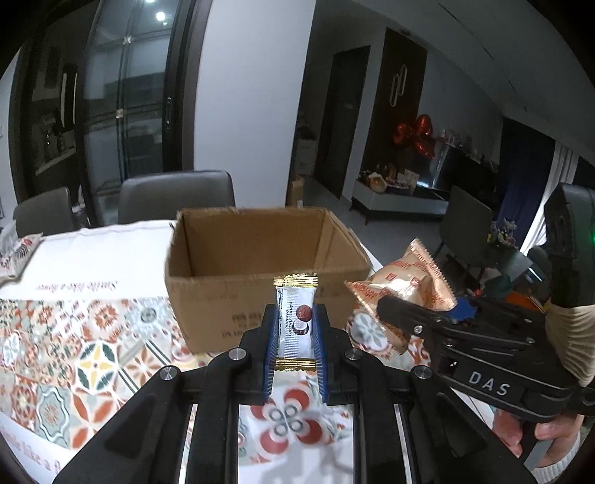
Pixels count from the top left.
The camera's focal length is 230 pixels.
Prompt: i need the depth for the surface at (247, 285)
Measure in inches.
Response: Estimated at 8.7 in.

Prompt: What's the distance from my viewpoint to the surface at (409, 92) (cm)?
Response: It's roughly 187.4 cm from the lens.

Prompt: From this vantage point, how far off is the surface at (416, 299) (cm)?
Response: Maybe 14.7 cm.

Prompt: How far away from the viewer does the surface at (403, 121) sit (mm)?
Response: 2097 mm.

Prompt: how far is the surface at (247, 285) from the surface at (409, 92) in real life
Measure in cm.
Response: Around 282.6 cm, point to point.

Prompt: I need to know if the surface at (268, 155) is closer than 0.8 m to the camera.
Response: no

